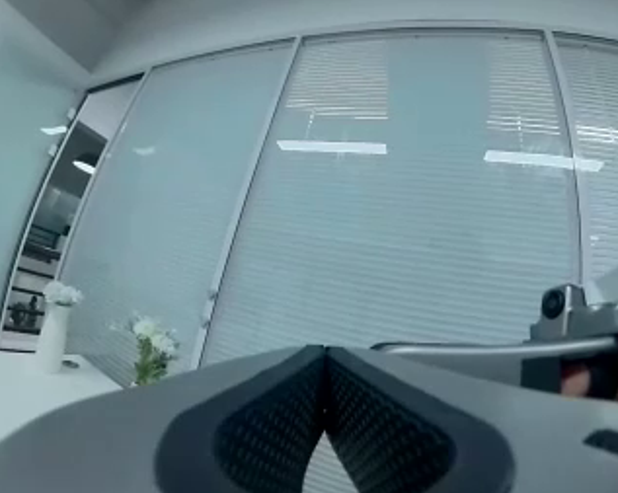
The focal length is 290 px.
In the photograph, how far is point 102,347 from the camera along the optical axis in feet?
3.662

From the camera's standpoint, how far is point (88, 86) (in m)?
1.931

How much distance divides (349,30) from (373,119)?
54.4cm

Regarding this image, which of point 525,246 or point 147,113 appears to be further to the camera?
point 147,113

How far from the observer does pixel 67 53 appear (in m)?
1.717

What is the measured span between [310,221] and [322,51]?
81.9 cm

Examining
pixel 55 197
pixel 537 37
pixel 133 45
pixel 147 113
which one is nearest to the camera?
pixel 537 37

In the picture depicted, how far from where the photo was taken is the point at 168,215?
1.177 meters

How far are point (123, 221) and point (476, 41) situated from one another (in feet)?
5.749

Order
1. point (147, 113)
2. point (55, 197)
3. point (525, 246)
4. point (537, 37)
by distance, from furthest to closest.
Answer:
point (55, 197) > point (147, 113) > point (537, 37) > point (525, 246)

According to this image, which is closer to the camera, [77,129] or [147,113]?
[147,113]

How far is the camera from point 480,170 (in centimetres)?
79.9

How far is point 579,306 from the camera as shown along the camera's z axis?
0.126 metres

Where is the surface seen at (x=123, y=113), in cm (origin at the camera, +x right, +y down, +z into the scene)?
(-118.0, -80.3, 156.5)

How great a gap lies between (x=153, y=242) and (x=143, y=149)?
0.579 m

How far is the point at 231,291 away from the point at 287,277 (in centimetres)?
21.0

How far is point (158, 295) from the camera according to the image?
1082mm

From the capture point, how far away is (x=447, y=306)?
29.49 inches

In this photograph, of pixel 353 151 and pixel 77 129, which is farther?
pixel 77 129

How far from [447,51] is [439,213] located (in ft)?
2.298

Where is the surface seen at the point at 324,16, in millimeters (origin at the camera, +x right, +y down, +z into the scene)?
(69, -1139, 1195)

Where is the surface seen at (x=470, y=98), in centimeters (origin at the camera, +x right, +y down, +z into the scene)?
(56.9, -50.9, 86.1)

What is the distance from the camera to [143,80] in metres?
1.594
